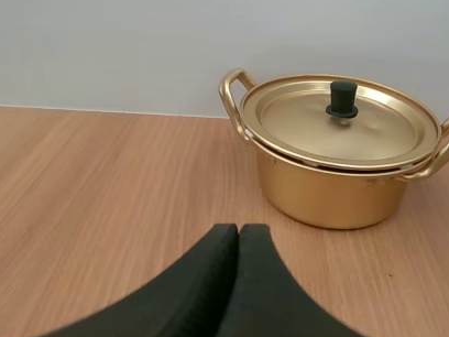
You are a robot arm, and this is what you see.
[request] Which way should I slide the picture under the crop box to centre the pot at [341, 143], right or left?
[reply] Left
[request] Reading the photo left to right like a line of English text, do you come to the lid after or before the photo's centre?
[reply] After
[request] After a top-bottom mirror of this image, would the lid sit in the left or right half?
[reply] Right
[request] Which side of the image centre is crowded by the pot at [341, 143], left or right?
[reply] Right
